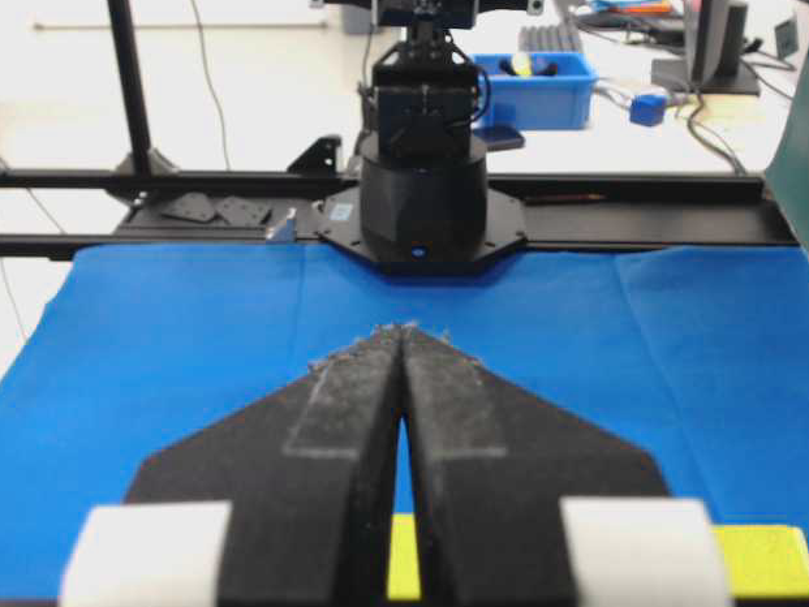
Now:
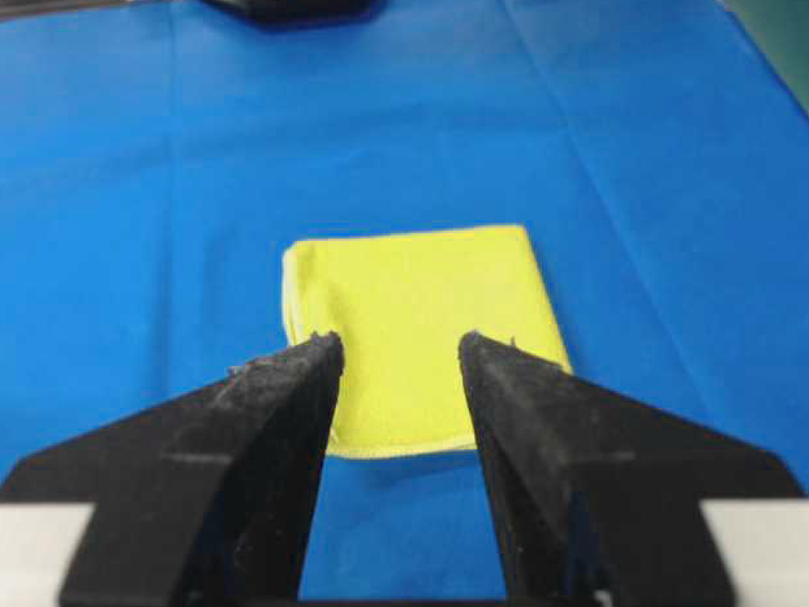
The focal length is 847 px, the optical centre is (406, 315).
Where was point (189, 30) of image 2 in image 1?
[318, 273]
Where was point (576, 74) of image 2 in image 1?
[690, 366]
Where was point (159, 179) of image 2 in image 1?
hidden
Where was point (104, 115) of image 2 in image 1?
[228, 346]
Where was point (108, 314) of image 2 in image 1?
hidden
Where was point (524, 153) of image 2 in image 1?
hidden
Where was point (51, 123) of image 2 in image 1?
[178, 347]
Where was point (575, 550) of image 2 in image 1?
on the gripper
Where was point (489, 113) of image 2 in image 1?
[600, 396]
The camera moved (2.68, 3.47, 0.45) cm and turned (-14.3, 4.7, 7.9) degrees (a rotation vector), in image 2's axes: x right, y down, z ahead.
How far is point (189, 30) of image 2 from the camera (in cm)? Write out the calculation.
In image 1: (318, 273)
Lens distortion: small
With the camera's turn undone = (318, 273) rotated by (14.3, -4.7, -7.9) degrees = (221, 71)
Shift in y = 71 - 30 = 41 px
Pixels from centre = 71 - 315 = -244 px
Depth = (focal length × move down - pixels from centre × move ahead) / shift = (847 × 3.47 - (-244) × 0.45) / 41 = (2939.09 - (-109.8)) / 41 = 3048.89 / 41 = 74.4 cm
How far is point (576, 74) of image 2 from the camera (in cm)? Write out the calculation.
In image 1: (690, 366)
Lens distortion: small
With the camera's turn undone = (690, 366) rotated by (14.3, -4.7, -7.9) degrees = (609, 119)
Shift in y = 119 - 74 = 45 px
Pixels from centre = 119 - 315 = -196 px
Depth = (focal length × move down - pixels from centre × move ahead) / shift = (847 × 3.47 - (-196) × 0.45) / 45 = (2939.09 - (-88.2)) / 45 = 3027.29 / 45 = 67.3 cm
